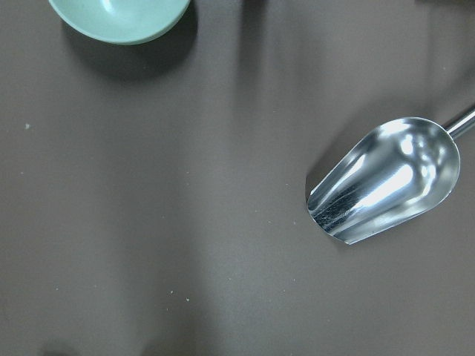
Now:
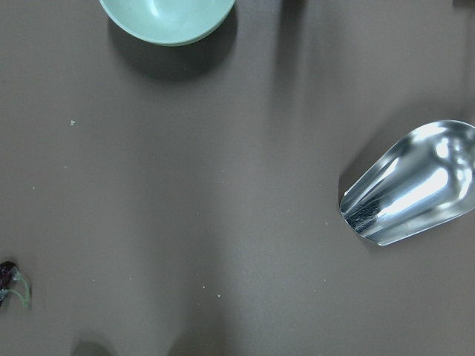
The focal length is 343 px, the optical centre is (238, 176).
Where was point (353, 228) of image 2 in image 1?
[321, 226]
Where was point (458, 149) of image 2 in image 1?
[422, 145]
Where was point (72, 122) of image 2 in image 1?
[27, 126]
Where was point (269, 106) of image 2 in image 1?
[233, 105]
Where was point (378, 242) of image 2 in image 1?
[346, 241]
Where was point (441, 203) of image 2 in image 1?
[407, 200]
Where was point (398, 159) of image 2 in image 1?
[365, 156]
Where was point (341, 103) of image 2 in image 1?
[305, 101]
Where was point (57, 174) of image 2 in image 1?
[14, 181]
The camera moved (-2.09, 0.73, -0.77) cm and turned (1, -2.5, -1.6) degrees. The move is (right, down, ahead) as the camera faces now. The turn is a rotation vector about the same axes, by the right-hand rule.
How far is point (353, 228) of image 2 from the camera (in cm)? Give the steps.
Same point in image 1: (321, 226)
Lens distortion: small
Corrected for the turn = (321, 226) rotated by (-1, 2.5, 1.6) degrees = (336, 235)
Parallax in x = 336 - 353 = -17 px
Pixels from centre = 336 - 238 = 98 px
Depth = (focal length × move right - pixels from centre × move ahead) / parallax = (343 × (-2.09) - 98 × (-0.77)) / (-17) = (-716.87 - (-75.46)) / (-17) = -641.41 / (-17) = 37.7 cm
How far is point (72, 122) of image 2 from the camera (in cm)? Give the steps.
Same point in image 1: (27, 126)
Lens distortion: small
Corrected for the turn = (27, 126) rotated by (-1, 2.5, 1.6) degrees = (49, 128)
Parallax in x = 49 - 72 = -23 px
Pixels from centre = 49 - 238 = -189 px
Depth = (focal length × move right - pixels from centre × move ahead) / parallax = (343 × (-2.09) - (-189) × (-0.77)) / (-23) = (-716.87 - 145.53) / (-23) = -862.4 / (-23) = 37.5 cm
